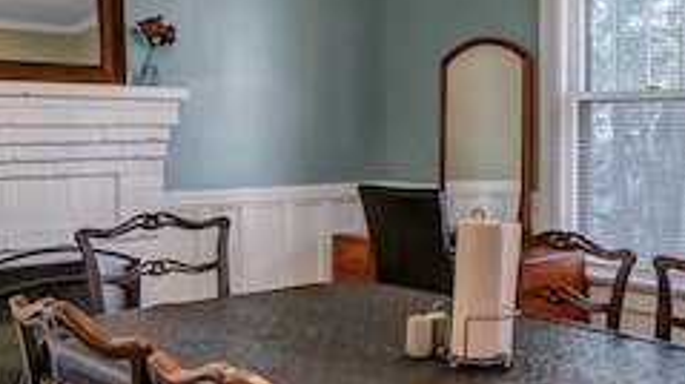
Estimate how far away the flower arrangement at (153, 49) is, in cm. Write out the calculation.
Edge pixels: (153, 14), (157, 85)
True span ≈ 31.4 cm
Span in pixels = √((157 - 153)² + (85 - 14)²) = 71 px
Focal length ≈ 870 px
Depth = focal length · true span / span in pixels = 870 · 31.4 / 71 = 384.8 cm
